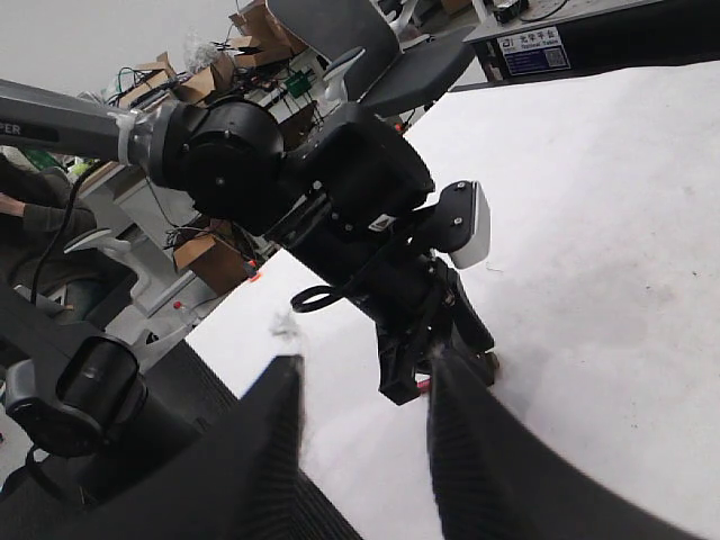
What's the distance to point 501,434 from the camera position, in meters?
0.085m.
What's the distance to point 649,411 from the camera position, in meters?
0.341m.
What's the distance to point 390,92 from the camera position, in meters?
2.164m.
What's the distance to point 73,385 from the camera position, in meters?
0.434m.
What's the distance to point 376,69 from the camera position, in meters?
2.364m.
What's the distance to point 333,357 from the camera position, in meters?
0.556m.
